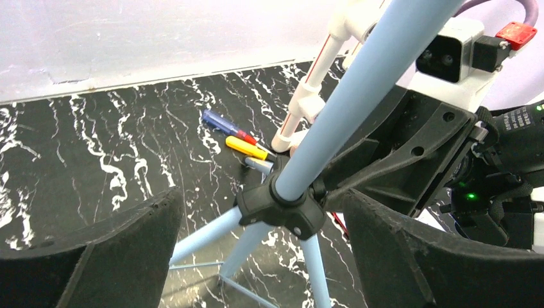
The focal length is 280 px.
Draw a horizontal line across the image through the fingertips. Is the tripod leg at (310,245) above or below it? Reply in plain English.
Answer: The tripod leg at (310,245) appears below the fingertips in the image.
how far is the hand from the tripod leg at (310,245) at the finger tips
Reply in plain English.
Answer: The tripod leg at (310,245) sits 7.4 cm from the gripper's fingertips.
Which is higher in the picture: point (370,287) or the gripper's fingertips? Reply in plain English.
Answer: In the picture, the gripper's fingertips appear higher than point (370,287).
